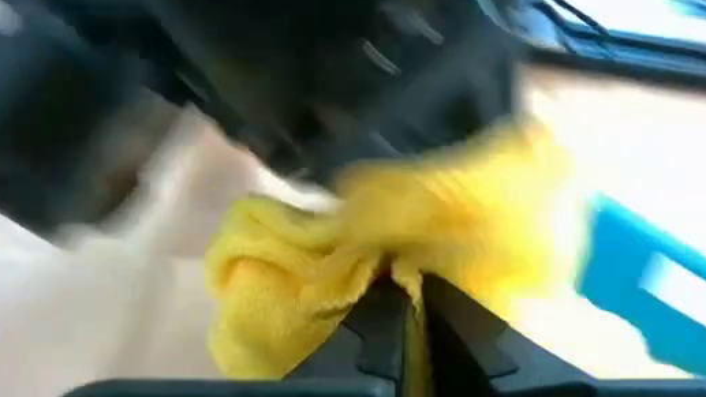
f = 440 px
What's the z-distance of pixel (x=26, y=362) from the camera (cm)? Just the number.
16.9
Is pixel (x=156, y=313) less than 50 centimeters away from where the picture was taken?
Yes.
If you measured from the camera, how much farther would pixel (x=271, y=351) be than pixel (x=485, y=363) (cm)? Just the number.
4.4
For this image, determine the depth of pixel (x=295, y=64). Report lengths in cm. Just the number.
8.4
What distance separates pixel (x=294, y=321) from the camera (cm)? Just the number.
10.2
